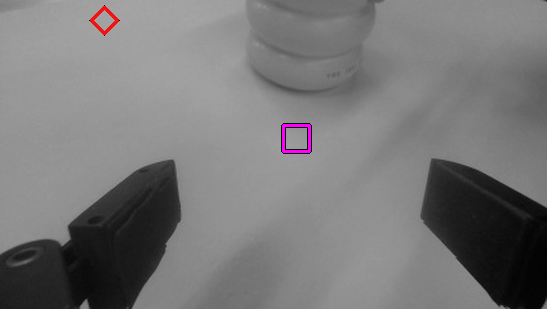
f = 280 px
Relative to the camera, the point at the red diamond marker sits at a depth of 28.6 centimeters.
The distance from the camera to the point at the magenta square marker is 20.3 centimeters.
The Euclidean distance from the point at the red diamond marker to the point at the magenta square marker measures 24.4 centimeters.
